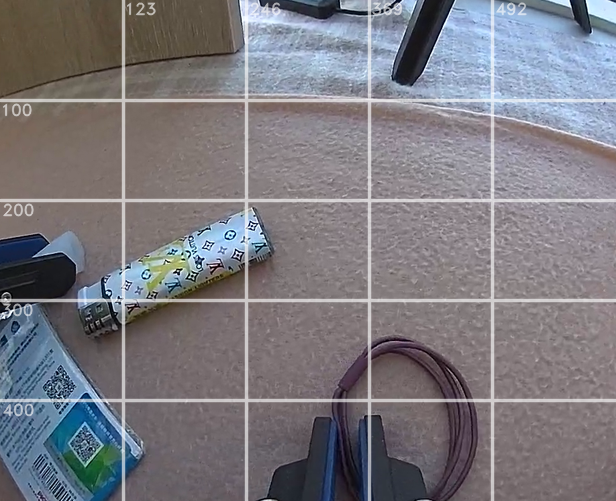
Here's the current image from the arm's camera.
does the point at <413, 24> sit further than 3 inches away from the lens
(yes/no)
Yes
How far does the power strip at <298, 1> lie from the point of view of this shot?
The power strip at <298, 1> has a depth from the camera of 10.6 inches.
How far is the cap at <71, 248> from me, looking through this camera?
Seen from the camera, the cap at <71, 248> lies at a depth of 6.6 inches.
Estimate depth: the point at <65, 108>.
The point at <65, 108> lies at roughly 10.2 inches from the camera.
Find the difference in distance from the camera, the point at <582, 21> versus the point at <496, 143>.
Relative to the point at <496, 143>, the point at <582, 21> is further back by 2.4 inches.
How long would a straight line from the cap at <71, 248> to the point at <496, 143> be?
From the cap at <71, 248> to the point at <496, 143> it is 7.9 inches.
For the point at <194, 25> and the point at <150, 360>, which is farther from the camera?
Between the point at <150, 360> and the point at <194, 25>, the one that lies farther from the camera is the point at <194, 25>.
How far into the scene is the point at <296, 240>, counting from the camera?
The z-distance from the camera to the point at <296, 240> is 6.3 inches.
